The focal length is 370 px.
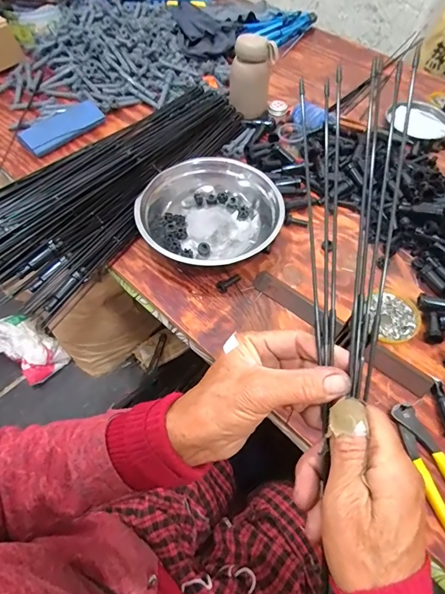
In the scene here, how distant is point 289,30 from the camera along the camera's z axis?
97.2 cm

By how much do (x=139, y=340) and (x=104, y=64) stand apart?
0.777 meters

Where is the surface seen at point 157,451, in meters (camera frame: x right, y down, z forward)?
(-0.046, 0.110, 0.271)

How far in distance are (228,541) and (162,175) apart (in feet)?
1.865

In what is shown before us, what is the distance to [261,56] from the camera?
0.695 m

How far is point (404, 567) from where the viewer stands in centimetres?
20.0

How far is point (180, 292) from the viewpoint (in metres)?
0.557

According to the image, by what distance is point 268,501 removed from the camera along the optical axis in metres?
0.611

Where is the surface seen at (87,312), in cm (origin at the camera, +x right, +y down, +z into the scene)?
(-37.7, 4.3, 104.7)

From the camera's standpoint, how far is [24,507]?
0.307 meters

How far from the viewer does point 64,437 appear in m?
0.314

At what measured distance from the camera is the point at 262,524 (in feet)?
1.901

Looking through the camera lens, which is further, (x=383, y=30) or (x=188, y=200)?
(x=383, y=30)

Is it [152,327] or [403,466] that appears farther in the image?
[152,327]

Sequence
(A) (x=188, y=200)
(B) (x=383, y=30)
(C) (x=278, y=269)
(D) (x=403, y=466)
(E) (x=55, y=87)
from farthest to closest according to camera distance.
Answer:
(B) (x=383, y=30) → (E) (x=55, y=87) → (A) (x=188, y=200) → (C) (x=278, y=269) → (D) (x=403, y=466)

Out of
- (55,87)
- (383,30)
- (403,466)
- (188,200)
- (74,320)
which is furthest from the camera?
(383,30)

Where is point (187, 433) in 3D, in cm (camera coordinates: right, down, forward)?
(-2.4, 9.5, 26.4)

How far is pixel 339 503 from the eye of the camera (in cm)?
21.9

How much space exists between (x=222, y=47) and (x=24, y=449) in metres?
0.950

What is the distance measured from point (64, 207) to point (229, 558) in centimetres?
56.7

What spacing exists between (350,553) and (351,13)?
2185 mm

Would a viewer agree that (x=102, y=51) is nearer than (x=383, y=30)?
Yes

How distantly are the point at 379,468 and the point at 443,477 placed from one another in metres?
0.270
